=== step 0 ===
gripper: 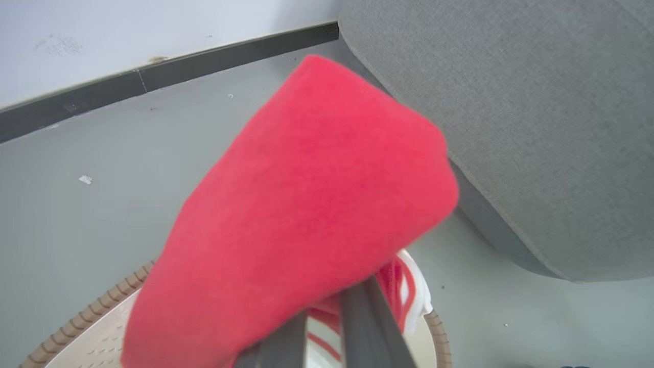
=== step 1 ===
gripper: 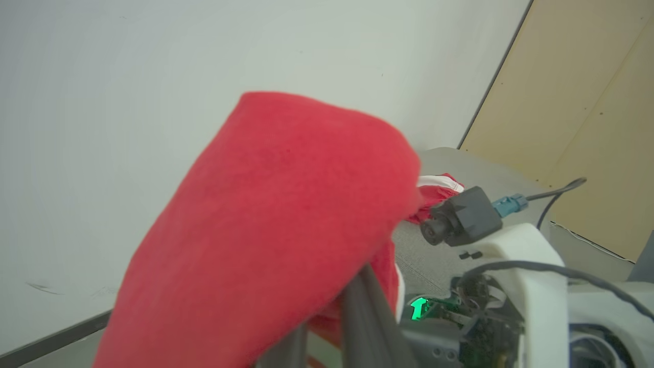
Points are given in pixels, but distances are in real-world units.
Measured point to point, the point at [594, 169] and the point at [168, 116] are 76 inches apart.
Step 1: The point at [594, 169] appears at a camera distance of 50 inches.
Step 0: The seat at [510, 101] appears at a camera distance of 10 inches.
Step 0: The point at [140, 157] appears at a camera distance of 13 inches.
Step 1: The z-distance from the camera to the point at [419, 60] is 34 inches.
